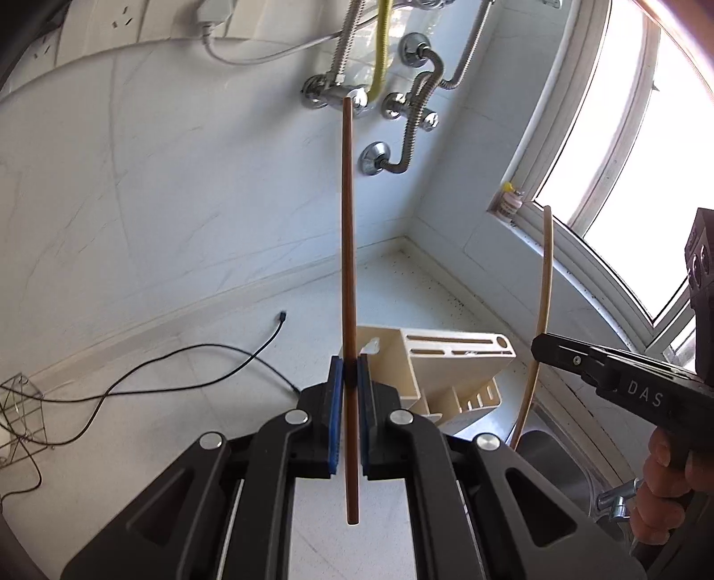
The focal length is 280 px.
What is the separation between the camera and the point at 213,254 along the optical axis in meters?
0.34

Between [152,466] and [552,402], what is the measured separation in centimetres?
73.9

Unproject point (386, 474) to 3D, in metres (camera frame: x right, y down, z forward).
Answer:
(0.008, 0.045, 0.060)

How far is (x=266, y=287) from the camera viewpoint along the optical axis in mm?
455

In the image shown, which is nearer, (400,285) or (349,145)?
(349,145)

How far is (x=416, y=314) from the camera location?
54.1 centimetres

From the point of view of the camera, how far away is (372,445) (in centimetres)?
6.5

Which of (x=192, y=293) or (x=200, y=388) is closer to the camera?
(x=200, y=388)

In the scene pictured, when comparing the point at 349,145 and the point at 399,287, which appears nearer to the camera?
the point at 349,145

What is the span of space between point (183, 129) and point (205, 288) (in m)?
0.24

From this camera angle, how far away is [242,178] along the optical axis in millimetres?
290

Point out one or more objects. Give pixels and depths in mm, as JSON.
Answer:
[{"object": "dark brown chopstick", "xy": [348, 268], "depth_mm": 120}]

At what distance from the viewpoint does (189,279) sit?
337 mm

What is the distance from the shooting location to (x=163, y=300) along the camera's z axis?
322 millimetres

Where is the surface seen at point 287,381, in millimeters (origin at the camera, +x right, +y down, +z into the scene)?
(-92, 115, 366)

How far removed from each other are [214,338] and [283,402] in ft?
0.48

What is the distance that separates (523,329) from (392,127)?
0.49m

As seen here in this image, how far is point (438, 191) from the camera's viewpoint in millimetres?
569
